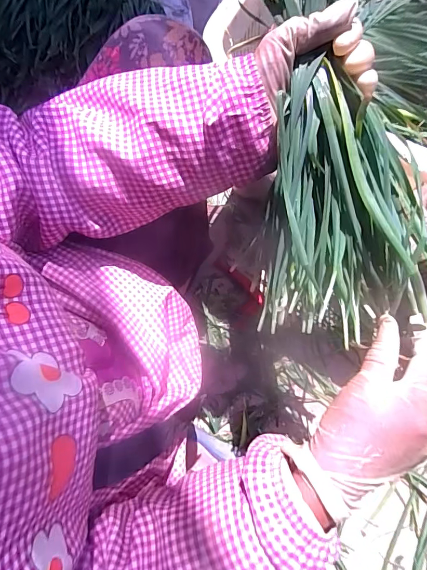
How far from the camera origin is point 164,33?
30.8cm

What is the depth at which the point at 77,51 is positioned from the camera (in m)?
0.65

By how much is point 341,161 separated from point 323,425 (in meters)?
0.19

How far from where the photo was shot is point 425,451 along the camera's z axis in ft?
0.82

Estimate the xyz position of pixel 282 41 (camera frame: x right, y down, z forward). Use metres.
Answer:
(0.050, -0.178, 0.250)

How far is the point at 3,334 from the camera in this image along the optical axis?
225 mm

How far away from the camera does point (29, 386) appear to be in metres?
0.21

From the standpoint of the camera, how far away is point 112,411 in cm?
31.4

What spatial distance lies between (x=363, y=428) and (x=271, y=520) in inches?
3.25

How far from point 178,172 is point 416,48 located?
51.9cm

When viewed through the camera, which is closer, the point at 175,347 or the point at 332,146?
the point at 332,146

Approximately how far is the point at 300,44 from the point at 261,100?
0.158ft

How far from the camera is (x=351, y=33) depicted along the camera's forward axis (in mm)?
244

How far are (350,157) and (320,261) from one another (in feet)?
0.27

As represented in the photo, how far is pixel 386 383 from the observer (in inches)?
10.30

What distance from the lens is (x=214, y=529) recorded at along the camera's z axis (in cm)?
27.1

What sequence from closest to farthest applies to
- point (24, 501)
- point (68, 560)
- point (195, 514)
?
1. point (24, 501)
2. point (68, 560)
3. point (195, 514)

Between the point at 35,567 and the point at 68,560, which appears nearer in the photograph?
the point at 35,567

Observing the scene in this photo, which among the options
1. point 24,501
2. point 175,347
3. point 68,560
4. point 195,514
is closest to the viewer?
point 24,501

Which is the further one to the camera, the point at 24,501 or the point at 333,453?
the point at 333,453

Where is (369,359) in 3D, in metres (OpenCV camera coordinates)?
(0.114, 0.051, 0.276)

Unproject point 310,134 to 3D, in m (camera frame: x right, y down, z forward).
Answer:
(0.073, -0.115, 0.265)
